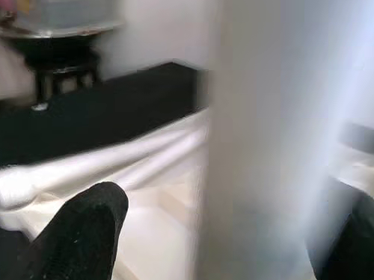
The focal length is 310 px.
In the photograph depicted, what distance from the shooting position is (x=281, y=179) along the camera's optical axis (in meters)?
0.07

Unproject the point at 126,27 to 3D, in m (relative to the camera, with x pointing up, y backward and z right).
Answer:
(0.319, -0.872, -0.171)

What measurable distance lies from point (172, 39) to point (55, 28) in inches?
14.66

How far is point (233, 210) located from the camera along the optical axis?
0.224ft

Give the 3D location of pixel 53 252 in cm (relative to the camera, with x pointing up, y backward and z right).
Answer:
(-2.3, -6.1, -2.7)

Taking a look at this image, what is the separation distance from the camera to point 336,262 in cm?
7.1

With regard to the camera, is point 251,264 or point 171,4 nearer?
point 251,264

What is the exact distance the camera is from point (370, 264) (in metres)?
0.06

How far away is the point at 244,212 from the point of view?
0.07 m

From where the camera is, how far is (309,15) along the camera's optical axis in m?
0.06

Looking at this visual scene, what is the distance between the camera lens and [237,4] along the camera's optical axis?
6.7 cm

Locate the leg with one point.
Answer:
(266, 161)

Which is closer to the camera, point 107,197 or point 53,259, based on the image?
point 53,259

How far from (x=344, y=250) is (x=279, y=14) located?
5.5 centimetres

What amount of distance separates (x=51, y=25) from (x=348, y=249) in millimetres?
1010

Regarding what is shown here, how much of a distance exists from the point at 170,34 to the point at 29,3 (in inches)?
16.39

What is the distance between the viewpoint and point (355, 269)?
0.07m

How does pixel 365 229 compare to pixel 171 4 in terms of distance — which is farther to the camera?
pixel 171 4
